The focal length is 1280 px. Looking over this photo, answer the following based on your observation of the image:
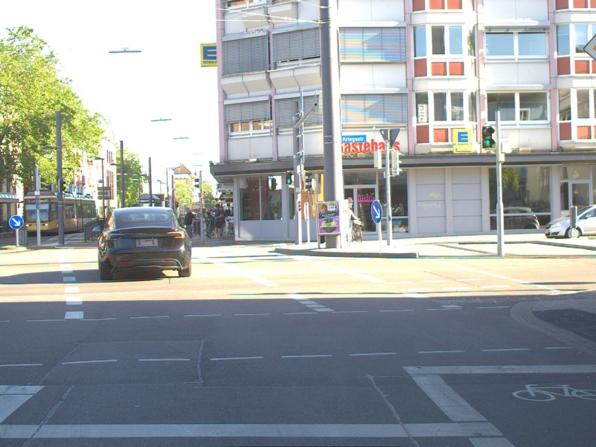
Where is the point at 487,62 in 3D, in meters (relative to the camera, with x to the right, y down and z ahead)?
(8.75, -7.37, 58.74)

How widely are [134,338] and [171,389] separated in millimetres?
4064

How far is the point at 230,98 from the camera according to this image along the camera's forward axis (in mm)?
61844

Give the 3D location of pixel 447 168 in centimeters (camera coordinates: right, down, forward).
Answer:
(684, -251, 5852)

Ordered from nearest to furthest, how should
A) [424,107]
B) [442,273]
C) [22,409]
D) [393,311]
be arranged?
1. [22,409]
2. [393,311]
3. [442,273]
4. [424,107]

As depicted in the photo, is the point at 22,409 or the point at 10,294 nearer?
the point at 22,409

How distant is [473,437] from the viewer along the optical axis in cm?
814

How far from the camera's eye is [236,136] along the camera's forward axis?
61792mm

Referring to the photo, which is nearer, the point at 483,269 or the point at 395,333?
the point at 395,333

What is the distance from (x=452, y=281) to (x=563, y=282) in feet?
6.66

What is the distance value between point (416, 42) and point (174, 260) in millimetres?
35817

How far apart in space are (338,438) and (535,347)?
5455mm

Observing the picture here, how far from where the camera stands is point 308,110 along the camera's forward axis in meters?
55.1

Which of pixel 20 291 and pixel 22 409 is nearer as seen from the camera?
pixel 22 409

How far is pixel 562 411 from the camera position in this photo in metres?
9.15

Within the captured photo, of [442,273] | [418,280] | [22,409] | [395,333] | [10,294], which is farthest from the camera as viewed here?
[442,273]

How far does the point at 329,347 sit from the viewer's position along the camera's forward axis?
13.3 meters

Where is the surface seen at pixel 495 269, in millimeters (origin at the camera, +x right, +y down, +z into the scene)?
(4079, 949, 26381)

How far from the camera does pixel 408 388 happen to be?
10.3 metres

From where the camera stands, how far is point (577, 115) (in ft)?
219

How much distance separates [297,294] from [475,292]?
2922 millimetres

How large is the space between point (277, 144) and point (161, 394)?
50.5 m

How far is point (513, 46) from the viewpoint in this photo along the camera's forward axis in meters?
64.4
